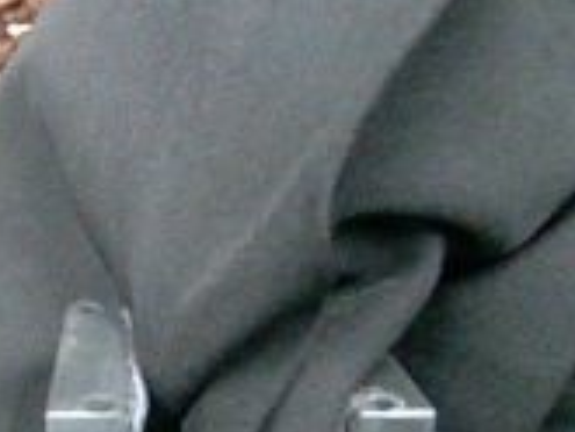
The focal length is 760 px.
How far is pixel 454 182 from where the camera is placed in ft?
0.313

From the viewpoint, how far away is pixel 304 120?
0.085 meters

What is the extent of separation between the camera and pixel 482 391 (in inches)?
4.25

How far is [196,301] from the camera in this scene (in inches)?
3.28

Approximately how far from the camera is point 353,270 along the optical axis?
0.302 feet

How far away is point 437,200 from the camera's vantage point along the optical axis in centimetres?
9.5

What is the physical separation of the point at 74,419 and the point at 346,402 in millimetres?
29

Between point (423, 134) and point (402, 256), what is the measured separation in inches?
0.57

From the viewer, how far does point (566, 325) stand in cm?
10.6

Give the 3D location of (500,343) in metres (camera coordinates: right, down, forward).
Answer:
(0.028, 0.017, 0.106)

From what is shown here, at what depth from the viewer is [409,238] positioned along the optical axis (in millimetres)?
95

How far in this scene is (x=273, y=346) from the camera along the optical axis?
8.6 centimetres

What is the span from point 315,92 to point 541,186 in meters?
0.033

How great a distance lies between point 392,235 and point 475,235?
11 mm

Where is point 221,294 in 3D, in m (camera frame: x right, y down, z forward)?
(-0.007, 0.009, 0.083)

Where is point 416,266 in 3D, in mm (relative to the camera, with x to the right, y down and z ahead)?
(15, 6, 94)
